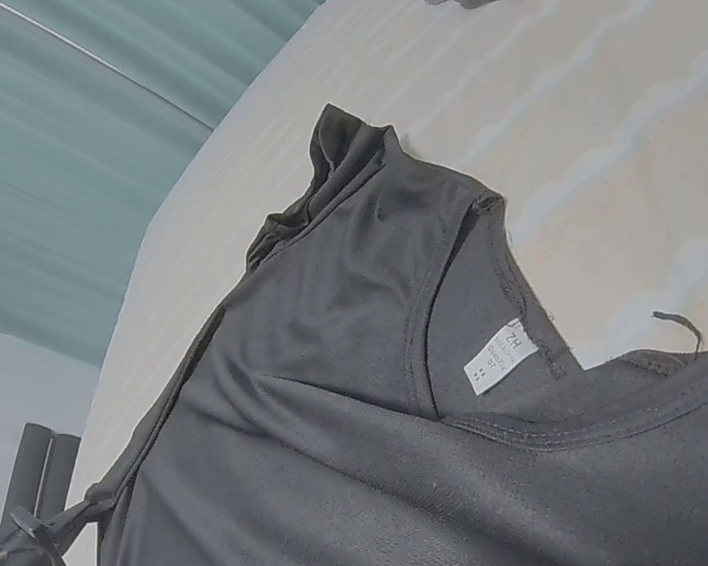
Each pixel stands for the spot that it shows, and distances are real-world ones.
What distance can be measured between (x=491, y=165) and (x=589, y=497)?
0.182 metres

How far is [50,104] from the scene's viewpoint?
4.621 feet

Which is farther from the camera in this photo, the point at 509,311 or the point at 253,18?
the point at 253,18

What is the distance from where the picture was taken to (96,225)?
70.74 inches

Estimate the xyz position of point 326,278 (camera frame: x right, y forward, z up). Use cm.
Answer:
(-1.9, 29.5, 0.4)

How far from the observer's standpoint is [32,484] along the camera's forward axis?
168.4 centimetres

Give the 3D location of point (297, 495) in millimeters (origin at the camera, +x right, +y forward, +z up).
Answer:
(-32, 210, -114)

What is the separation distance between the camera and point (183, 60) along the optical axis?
4.695ft

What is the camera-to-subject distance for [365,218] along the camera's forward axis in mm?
286

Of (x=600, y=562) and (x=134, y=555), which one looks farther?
(x=134, y=555)

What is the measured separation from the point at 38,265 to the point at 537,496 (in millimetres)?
2381

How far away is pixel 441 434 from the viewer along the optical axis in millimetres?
163

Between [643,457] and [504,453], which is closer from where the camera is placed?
[643,457]

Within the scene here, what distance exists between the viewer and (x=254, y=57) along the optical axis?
4.826ft

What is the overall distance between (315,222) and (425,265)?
0.135 meters

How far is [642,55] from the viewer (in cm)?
19.1

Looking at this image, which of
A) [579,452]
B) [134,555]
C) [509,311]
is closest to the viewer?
[579,452]

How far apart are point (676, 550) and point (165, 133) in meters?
1.847

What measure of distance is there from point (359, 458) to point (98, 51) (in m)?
1.728

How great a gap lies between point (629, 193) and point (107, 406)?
85.0 centimetres

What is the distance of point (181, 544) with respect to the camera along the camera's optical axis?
0.908 ft

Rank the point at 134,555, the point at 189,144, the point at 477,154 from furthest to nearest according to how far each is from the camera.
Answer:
the point at 189,144 > the point at 134,555 > the point at 477,154

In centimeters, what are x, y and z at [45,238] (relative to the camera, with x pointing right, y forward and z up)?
(-143.5, 177.3, 26.8)
